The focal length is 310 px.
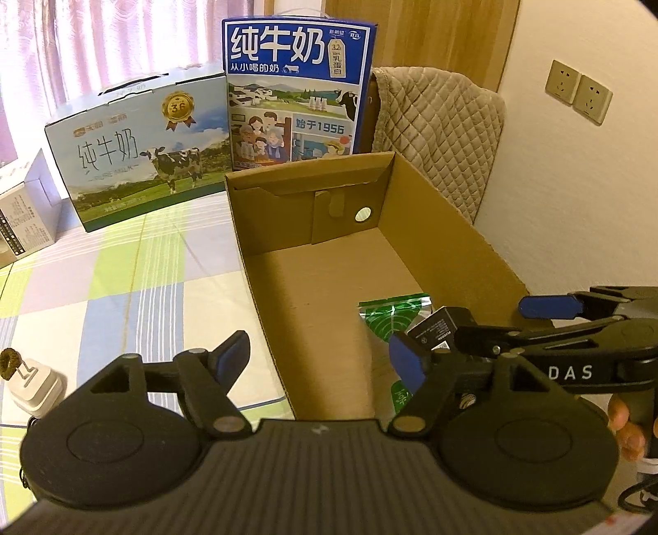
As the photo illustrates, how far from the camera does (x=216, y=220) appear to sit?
1.455 ft

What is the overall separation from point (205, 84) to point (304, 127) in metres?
0.169

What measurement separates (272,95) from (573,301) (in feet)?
1.509

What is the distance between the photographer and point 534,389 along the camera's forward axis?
69 millimetres

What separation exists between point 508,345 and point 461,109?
0.634m

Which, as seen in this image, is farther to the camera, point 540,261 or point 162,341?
point 540,261

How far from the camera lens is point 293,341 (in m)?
0.322

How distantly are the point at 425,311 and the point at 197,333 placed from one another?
0.827 ft

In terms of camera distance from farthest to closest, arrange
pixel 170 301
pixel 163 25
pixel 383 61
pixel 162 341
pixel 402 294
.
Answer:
pixel 163 25, pixel 383 61, pixel 402 294, pixel 170 301, pixel 162 341

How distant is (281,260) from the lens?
1.304ft

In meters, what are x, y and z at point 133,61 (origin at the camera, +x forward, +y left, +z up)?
(0.899, 0.782, 0.837)

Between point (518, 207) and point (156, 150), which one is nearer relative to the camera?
point (156, 150)

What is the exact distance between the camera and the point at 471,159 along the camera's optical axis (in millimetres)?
680

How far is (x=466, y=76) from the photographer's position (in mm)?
573

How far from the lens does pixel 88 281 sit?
1.128 ft

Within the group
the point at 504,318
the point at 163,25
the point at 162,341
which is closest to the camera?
the point at 504,318

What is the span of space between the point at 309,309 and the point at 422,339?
144mm

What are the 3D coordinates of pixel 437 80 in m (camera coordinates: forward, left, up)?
(0.523, -0.241, 0.377)

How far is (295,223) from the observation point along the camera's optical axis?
384 mm

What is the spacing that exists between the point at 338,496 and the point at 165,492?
3.0cm

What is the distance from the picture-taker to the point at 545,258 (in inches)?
24.92

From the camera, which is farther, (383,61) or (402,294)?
(383,61)

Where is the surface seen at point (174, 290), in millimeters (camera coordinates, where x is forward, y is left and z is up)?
(353, 183, -36)
